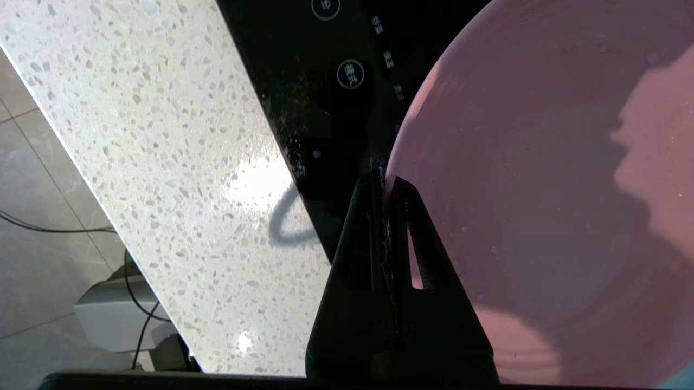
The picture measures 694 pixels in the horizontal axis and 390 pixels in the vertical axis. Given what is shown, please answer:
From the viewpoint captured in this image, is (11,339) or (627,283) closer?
(627,283)

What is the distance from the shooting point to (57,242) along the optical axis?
1084mm

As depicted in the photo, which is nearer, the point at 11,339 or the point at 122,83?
the point at 122,83

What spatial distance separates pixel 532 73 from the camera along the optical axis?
6.04 inches

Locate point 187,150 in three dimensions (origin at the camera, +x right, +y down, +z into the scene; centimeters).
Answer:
(-8.2, -2.6, 17.8)

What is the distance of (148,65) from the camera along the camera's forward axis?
0.165 metres

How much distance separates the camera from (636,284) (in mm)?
184

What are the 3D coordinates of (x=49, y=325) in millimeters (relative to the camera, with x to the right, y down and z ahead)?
(-993, 414, 1145)

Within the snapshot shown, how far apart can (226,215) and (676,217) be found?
23.5 centimetres

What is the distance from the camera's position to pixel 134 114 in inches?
6.58

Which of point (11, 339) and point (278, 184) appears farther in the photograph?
point (11, 339)

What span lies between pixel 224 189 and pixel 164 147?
0.036 metres

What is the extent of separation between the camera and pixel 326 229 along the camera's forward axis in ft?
0.602

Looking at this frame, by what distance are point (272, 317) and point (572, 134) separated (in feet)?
0.626

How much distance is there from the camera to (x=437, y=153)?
15.9 cm

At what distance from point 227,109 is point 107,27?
0.206 feet

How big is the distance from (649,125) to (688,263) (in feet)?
0.244

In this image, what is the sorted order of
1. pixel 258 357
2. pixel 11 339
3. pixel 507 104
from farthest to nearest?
pixel 11 339, pixel 258 357, pixel 507 104

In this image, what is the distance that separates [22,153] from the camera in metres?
1.007

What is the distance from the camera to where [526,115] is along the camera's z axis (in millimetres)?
164

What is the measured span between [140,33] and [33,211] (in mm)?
1242

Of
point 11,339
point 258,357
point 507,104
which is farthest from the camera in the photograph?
point 11,339

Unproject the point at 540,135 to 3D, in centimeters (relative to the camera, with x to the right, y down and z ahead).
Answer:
(9.4, -3.2, 16.9)
